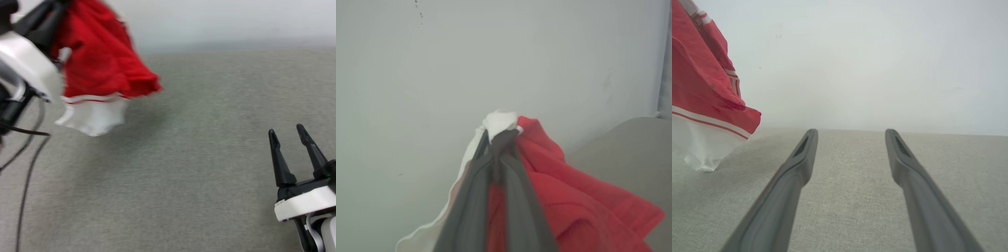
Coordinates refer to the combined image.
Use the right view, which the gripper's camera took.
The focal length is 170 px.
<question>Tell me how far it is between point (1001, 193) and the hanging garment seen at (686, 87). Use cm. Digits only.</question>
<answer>47.1</answer>
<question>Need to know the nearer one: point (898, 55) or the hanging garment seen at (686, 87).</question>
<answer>hanging garment seen at (686, 87)</answer>
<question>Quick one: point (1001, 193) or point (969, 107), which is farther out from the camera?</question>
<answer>point (969, 107)</answer>
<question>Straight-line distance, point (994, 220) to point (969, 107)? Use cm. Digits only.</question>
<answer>39.5</answer>
